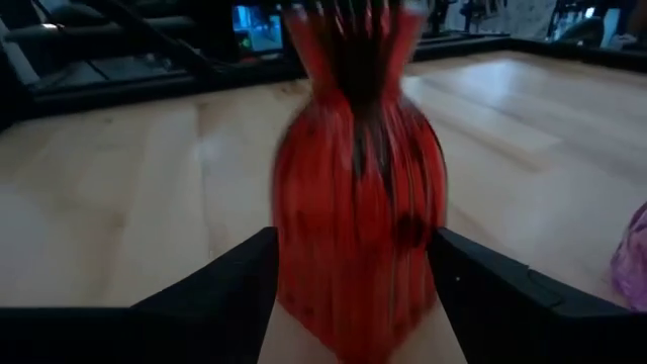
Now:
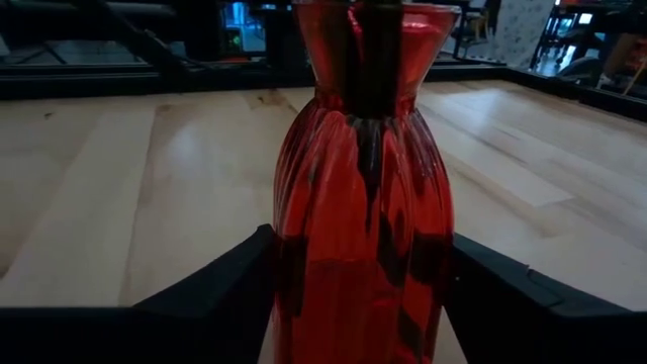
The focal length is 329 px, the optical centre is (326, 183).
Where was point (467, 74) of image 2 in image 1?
[474, 48]
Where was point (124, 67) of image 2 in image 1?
[163, 75]
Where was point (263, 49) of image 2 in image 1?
[279, 46]
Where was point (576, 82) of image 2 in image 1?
[578, 44]
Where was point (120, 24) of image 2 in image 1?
[158, 37]
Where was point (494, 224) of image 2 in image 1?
[496, 169]
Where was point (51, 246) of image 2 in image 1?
[146, 210]
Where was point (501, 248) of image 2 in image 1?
[501, 185]
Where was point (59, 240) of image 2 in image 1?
[151, 206]
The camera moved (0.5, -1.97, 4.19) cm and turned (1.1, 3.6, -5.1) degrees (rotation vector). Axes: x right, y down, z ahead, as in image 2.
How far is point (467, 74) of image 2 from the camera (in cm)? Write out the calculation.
In image 1: (474, 48)
Lens distortion: small
With the camera's turn undone = (474, 48) rotated by (-1.1, -3.6, 5.1) degrees = (459, 71)
Shift in x = 459 - 467 = -8 px, too small to triangulate
Estimated depth: about 52.1 cm
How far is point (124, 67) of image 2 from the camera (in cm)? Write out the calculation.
In image 1: (163, 75)
Lens distortion: small
With the camera's turn undone = (163, 75) rotated by (-1.1, -3.6, 5.1) degrees = (148, 63)
Shift in x = 148 - 124 = 24 px
Pixels from centre = 148 - 326 = -178 px
Depth = (focal length * move right - pixels from centre * move ahead) / shift = (329 * 0.5 - (-178) * 4.19) / 24 = (164.5 - (-745.82)) / 24 = 910.32 / 24 = 37.9 cm
